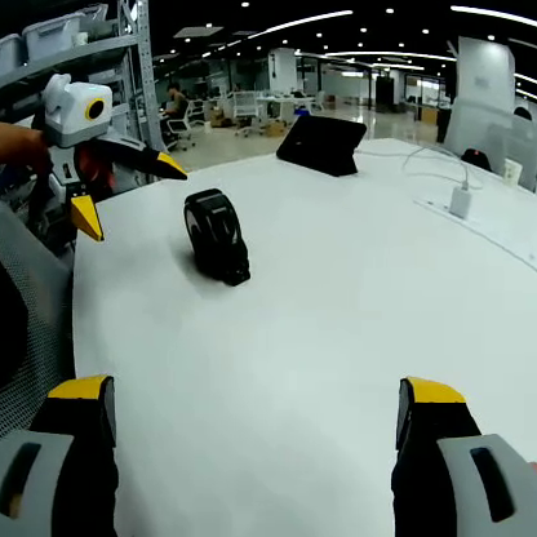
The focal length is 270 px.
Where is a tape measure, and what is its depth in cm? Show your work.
Location: (217, 235)
Endpoints: (203, 192), (229, 284)
Apparent size = sqrt((229 - 203)**2 + (284 - 192)**2) = 96 px
Physical size ~ 10.7 cm
Distance from the camera = focal length * physical size / apparent size = 270 * 10.7 / 96 = 30.1 cm
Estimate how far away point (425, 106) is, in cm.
397.6
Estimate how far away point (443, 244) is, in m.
0.337
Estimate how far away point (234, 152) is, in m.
3.363
